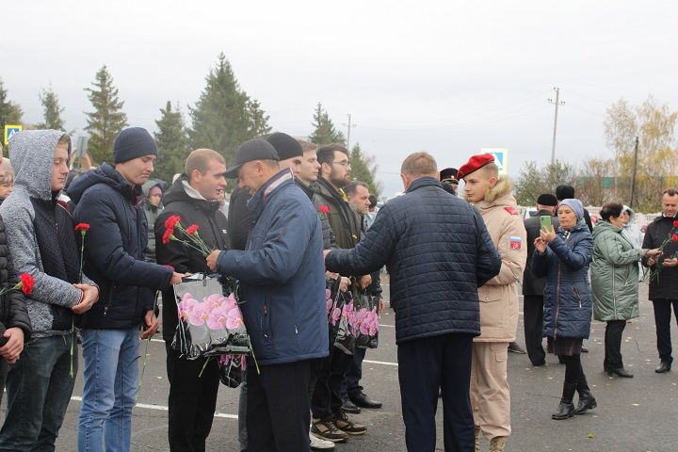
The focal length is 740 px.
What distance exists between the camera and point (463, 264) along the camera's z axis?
186 inches

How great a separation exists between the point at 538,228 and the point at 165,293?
20.7 ft

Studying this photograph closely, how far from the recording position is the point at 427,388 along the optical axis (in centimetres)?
472

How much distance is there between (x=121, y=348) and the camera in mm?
4605

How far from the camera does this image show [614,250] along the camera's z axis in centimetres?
890

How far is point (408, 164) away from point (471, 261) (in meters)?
0.79

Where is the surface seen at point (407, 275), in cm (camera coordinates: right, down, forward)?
(43, 31, 469)

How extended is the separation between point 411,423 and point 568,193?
6.04 m

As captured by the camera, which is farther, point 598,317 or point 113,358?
point 598,317

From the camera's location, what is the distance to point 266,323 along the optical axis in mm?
3949

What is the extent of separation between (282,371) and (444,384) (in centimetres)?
138

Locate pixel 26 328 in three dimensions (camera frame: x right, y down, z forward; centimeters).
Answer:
(-156, 51, 371)

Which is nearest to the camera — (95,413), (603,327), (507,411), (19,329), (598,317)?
(19,329)

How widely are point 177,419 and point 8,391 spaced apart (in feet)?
3.60

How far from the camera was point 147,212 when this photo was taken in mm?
11359

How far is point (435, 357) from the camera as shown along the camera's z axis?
4.73 metres

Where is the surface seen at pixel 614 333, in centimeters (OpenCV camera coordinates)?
(329, 129, 884)

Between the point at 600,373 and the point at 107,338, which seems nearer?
the point at 107,338

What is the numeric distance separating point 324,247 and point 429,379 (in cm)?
135

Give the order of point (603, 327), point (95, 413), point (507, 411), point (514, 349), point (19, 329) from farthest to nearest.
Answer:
point (603, 327) > point (514, 349) > point (507, 411) > point (95, 413) > point (19, 329)

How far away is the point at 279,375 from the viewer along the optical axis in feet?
12.9

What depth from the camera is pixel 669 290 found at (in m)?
9.15
